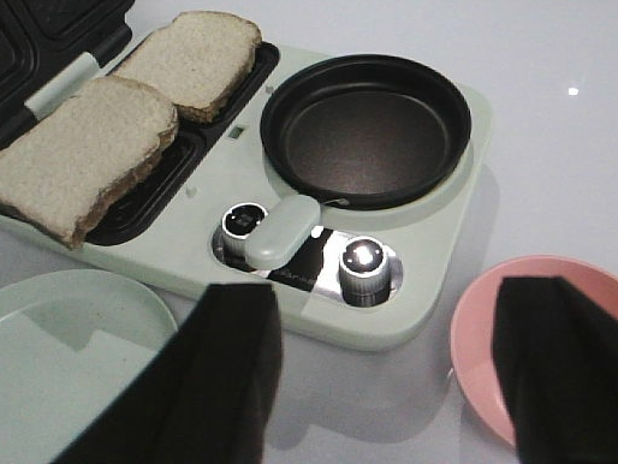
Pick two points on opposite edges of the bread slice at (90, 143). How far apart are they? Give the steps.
Physical span ≈ 13.5 cm
Edges: (20, 218), (146, 85)
Span in the image = √((146 - 20)² + (218 - 85)²) = 183 px
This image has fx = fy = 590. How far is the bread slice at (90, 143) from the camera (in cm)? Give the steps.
Distance from the camera = focal length · physical span / span in the image = 590 · 13.5 / 183 = 43.5 cm
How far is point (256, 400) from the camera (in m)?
0.087
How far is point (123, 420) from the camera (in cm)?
7.3
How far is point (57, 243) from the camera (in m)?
0.420
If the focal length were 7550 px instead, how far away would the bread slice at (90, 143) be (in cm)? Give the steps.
Distance from the camera = focal length · physical span / span in the image = 7550 · 13.5 / 183 = 557.0 cm
